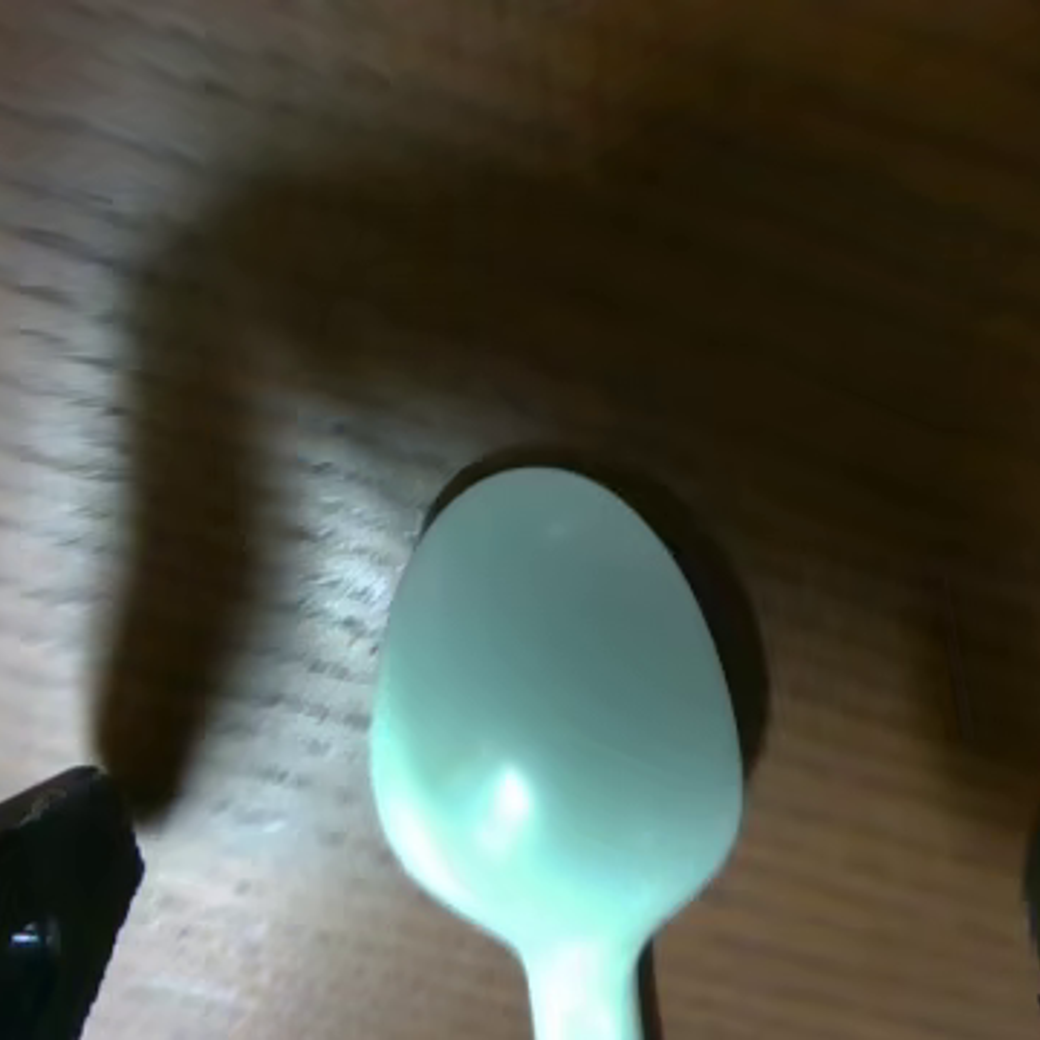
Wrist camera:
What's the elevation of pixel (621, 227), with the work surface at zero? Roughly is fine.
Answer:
roughly 0 mm
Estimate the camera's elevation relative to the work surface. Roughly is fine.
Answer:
roughly 72 mm
